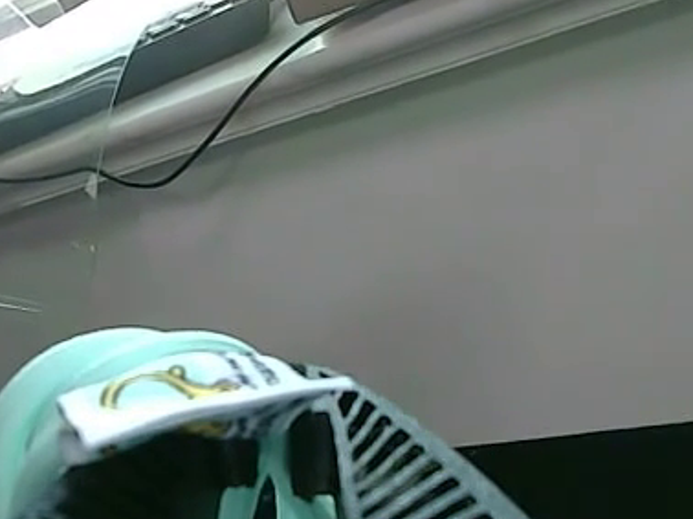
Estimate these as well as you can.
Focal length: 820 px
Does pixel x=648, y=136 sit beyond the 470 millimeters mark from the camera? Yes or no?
No.

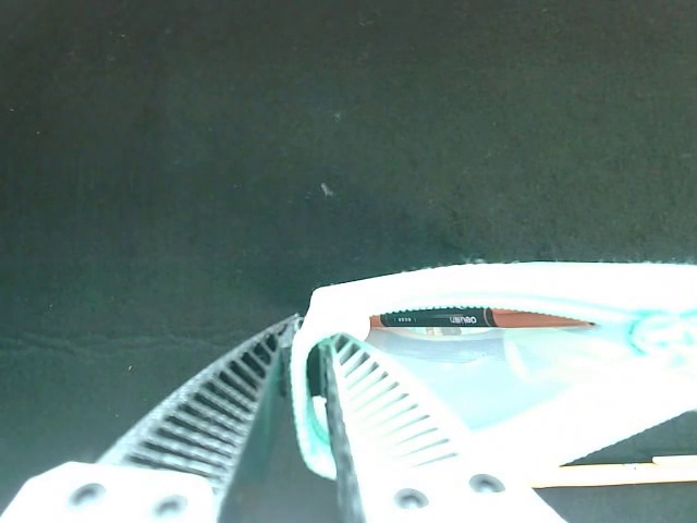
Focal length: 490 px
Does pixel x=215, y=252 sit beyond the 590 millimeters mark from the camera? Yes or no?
No.

